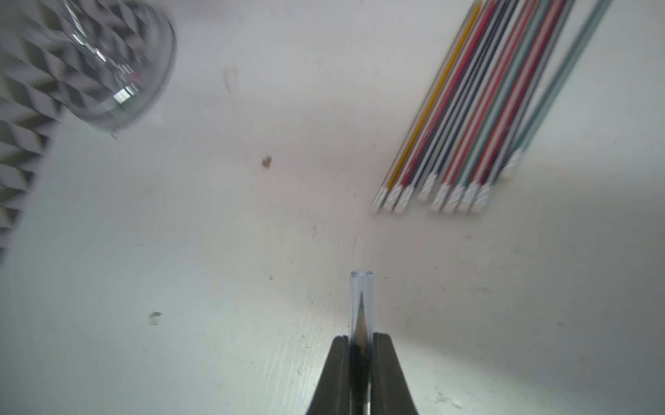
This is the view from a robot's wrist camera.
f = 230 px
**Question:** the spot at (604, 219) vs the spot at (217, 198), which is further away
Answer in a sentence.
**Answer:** That's the spot at (217, 198).

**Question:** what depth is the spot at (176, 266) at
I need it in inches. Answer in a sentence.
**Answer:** I'd say 8.5in.

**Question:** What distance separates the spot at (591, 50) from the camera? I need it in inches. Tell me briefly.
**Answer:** About 6.2in from the camera.

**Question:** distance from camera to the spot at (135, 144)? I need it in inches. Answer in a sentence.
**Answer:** The spot at (135, 144) sits about 10.3in away.

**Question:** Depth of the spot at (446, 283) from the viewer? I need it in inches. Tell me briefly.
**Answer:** Somewhere near 6.0in.

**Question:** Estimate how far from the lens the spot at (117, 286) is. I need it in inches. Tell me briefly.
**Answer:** Approximately 9.0in.

